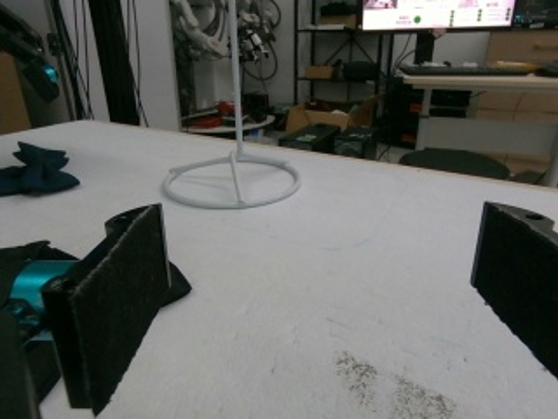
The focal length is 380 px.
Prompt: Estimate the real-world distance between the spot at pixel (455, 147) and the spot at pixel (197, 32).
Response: 1.971 meters.

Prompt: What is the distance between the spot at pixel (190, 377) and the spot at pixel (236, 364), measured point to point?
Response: 0.021 meters.

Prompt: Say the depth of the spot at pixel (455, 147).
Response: 1.772 meters.

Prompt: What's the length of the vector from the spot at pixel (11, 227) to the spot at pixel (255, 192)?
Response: 0.201 meters.

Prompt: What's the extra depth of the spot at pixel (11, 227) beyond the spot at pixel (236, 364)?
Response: 0.125 meters.

